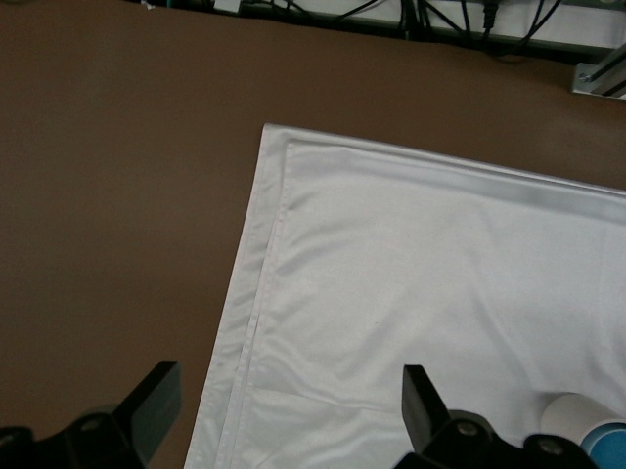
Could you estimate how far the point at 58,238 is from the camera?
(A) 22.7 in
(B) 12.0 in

A

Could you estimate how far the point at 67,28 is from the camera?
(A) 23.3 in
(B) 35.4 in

A

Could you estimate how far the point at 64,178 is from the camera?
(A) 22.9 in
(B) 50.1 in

A

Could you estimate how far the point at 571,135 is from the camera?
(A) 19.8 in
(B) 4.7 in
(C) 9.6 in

A

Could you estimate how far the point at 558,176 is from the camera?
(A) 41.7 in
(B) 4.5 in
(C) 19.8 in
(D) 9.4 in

C

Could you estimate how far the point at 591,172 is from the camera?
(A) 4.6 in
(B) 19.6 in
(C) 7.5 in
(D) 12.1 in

B

